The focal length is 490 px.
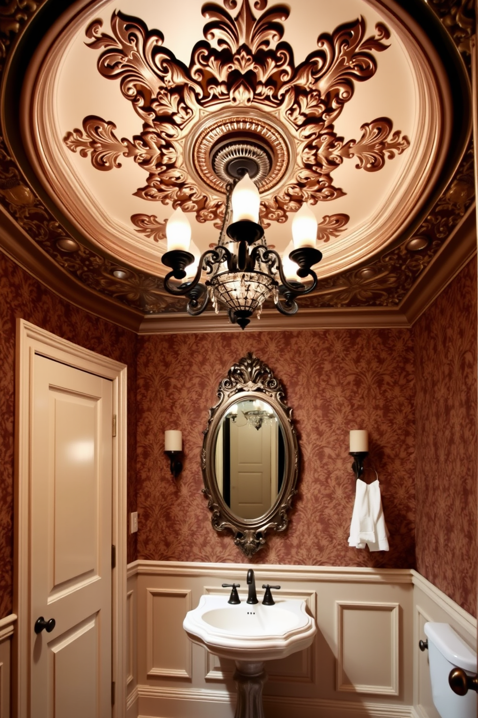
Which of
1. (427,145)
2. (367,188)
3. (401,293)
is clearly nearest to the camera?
(427,145)

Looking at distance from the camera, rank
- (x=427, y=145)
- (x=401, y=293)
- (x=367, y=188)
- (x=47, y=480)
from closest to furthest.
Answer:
1. (x=427, y=145)
2. (x=367, y=188)
3. (x=47, y=480)
4. (x=401, y=293)

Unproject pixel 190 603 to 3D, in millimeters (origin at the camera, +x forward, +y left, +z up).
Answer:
(3055, 303, -1514)

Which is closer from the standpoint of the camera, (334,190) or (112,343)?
(334,190)

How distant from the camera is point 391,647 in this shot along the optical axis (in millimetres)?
2869

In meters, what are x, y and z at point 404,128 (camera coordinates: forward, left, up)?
(1.55, -0.52, 0.72)

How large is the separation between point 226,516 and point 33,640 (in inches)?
50.3

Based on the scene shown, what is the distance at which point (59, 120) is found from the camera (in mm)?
1509

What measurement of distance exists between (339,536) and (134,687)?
1.54 meters

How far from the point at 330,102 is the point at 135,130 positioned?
2.00 ft

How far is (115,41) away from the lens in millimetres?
1256

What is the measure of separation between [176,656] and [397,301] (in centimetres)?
254

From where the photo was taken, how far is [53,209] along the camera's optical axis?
185 centimetres

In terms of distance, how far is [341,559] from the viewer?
298cm

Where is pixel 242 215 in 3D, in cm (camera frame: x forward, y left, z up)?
(131, -1, 38)

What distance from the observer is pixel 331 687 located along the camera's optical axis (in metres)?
2.89

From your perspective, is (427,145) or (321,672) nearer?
(427,145)

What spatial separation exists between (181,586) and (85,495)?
0.97 m

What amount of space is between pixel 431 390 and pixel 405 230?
37.9 inches

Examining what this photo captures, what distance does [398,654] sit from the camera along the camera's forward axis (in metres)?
2.85

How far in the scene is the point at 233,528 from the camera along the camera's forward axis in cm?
304

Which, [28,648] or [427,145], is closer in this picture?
[427,145]

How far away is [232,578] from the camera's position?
9.93 feet
